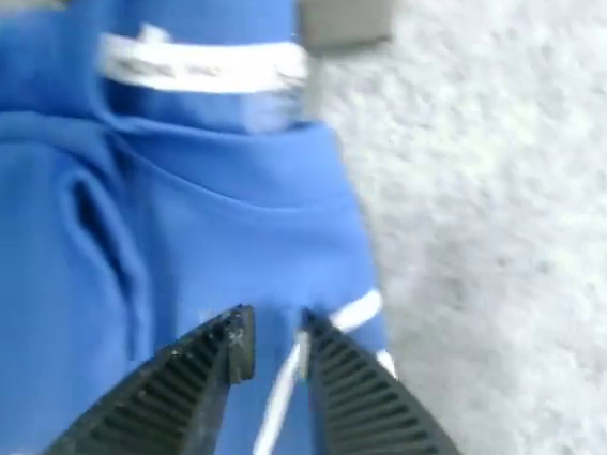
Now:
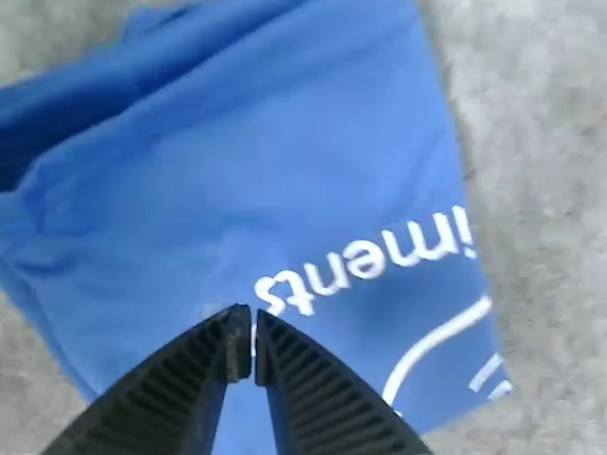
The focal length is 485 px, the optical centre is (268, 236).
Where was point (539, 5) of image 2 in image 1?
[533, 328]
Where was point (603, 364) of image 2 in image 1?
out of view
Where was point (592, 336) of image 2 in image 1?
out of view
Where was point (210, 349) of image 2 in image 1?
on the gripper
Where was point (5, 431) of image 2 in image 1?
out of view
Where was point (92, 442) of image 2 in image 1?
on the gripper
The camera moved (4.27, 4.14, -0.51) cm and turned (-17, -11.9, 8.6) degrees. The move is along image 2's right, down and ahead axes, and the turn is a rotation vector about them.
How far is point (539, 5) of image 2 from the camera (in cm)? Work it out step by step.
Match in image 1: (533, 328)
Lens distortion: small
Corrected for the turn = (533, 328) rotated by (17, 11.9, -8.6) degrees = (685, 130)
Parallax in x = 685 − 539 = 146 px
Pixels from centre = 685 − 268 = 417 px
Depth = (focal length × move right − pixels from centre × move ahead) ÷ parallax = (485 × 4.27 − 417 × (-0.51)) ÷ 146 = (2070.95 − (-212.67)) ÷ 146 = 2283.62 ÷ 146 = 15.6 cm
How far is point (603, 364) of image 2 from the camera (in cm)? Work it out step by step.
Match in image 1: out of view, so can't triangulate
Estimated depth ≈ 20.5 cm
